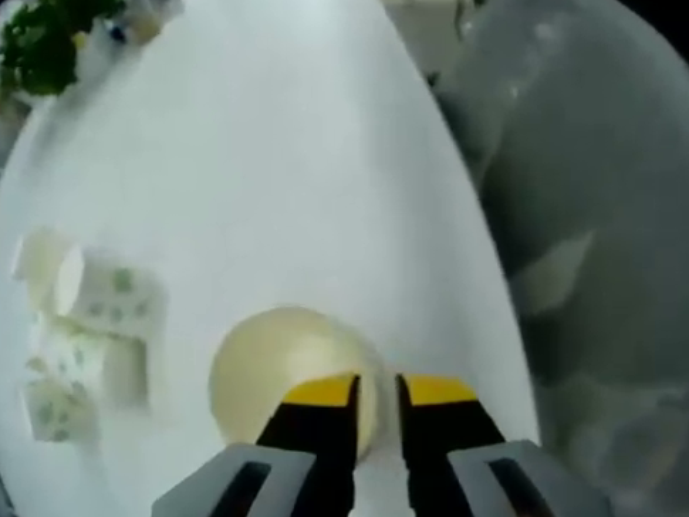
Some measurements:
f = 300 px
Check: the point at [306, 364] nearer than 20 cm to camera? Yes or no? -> yes
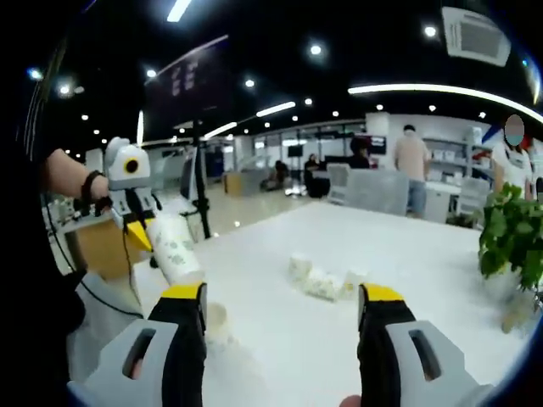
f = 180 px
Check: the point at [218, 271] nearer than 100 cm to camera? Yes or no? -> yes
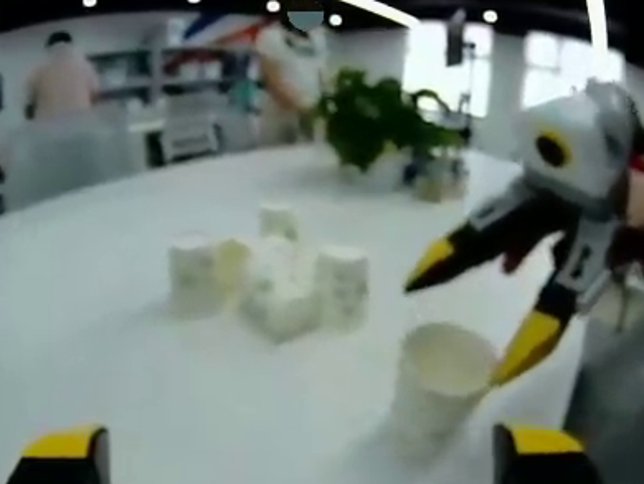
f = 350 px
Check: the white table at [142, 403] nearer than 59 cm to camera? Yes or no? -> yes
